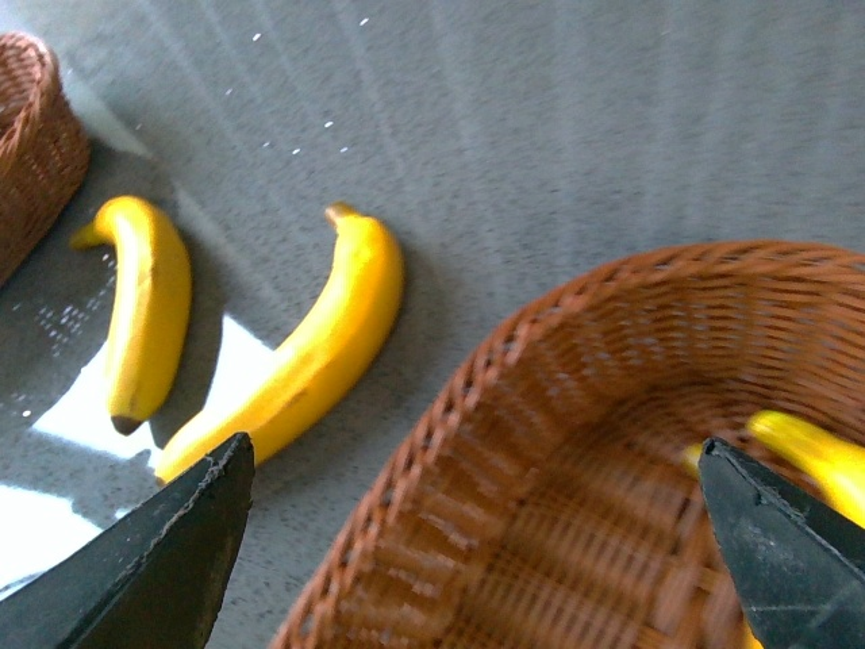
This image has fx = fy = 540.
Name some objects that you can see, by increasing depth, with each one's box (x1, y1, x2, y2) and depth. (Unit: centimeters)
yellow banana: [747, 411, 865, 527], 18.9 cm
brown wicker basket: [272, 241, 865, 649], 22.5 cm
yellow banana: [155, 203, 404, 483], 26.3 cm
yellow banana: [70, 196, 192, 434], 28.8 cm
brown wicker basket: [0, 32, 89, 285], 35.6 cm

